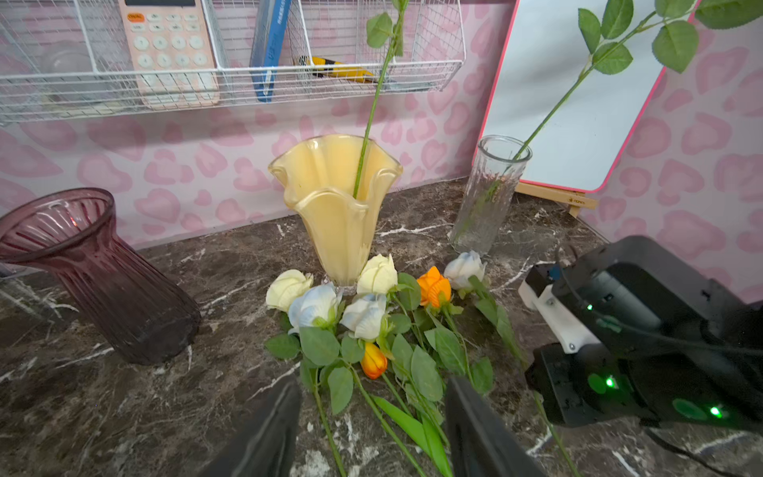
(1) How far to go forward till I'm level with the purple vase at pixel <67, 251>? (in millimetres) No need to be exact. Reply in plain English.
Solution: Close to 146 mm.
(2) How far to go forward till I'm level with the orange rose at pixel <433, 284>? (in millimetres) No need to be exact. Reply in plain English.
Solution: Close to 275 mm.
(3) How far to go forward till I'm level with the orange tulip bud at pixel <374, 360>? (in millimetres) No need to be exact. Reply in plain English.
Solution: Close to 184 mm.
(4) How far to go forward till I'm level with the cream-yellow vase at pixel <316, 169>? (in millimetres) No need to be exact. Reply in plain English.
Solution: Close to 282 mm.
(5) How far to go forward till I'm level with the bluish white rose at pixel <314, 309>? (in millimetres) No need to be exact. Reply in plain English.
Solution: Close to 223 mm.
(6) Sideways move to line up with the bluish white rose at pixel <314, 309>, please. (in millimetres) No need to be exact. Reply in plain English.
Solution: It's 80 mm to the left.
(7) lateral delta fingertips to the purple vase at pixel <67, 251>
(in millimetres) No need to be exact. Reply in plain English.
Solution: Roughly 273 mm to the left.
